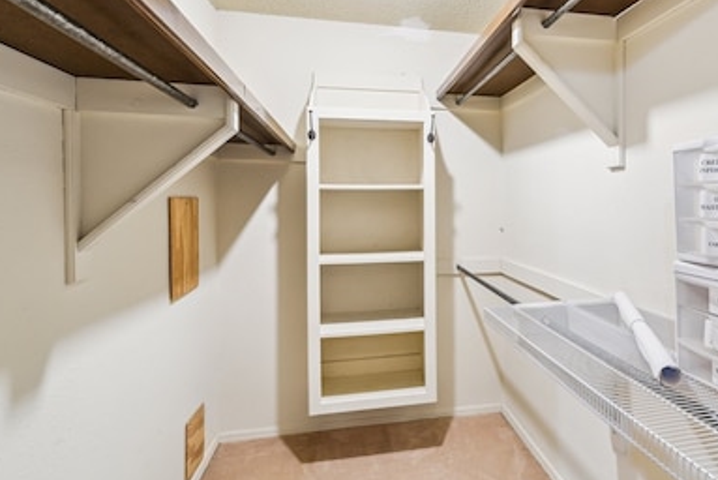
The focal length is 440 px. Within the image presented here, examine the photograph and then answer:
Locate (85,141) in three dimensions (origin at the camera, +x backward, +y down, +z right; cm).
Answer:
(-139, -28, -72)

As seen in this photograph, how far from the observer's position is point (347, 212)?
2.49 metres

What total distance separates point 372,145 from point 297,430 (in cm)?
161

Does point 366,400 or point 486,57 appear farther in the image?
point 366,400

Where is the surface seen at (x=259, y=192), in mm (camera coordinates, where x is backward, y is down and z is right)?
(-2497, -267, -484)

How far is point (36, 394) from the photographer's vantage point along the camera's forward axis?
48.3 inches

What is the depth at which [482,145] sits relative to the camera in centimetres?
247

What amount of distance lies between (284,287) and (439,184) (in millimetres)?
1029

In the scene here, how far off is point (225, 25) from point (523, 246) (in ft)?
6.30

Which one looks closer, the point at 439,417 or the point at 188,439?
the point at 188,439

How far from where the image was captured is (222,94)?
4.71 ft

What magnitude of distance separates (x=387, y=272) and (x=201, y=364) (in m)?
0.97

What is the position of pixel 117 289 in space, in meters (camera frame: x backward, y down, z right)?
(-1.56, 0.14, -0.70)

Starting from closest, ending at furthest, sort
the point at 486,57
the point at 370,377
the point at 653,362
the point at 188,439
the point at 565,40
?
the point at 653,362, the point at 565,40, the point at 486,57, the point at 188,439, the point at 370,377

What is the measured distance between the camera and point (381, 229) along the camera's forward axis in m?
2.49

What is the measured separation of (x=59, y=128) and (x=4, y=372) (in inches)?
23.3

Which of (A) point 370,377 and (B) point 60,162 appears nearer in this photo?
(B) point 60,162

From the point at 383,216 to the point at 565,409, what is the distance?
1334 millimetres

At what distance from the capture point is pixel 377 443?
2359 mm

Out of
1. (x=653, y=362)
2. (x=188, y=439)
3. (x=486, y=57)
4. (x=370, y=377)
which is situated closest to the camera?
(x=653, y=362)

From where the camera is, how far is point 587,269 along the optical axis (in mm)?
1509

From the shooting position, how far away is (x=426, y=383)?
7.28 feet

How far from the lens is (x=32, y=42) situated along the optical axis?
1.07 m
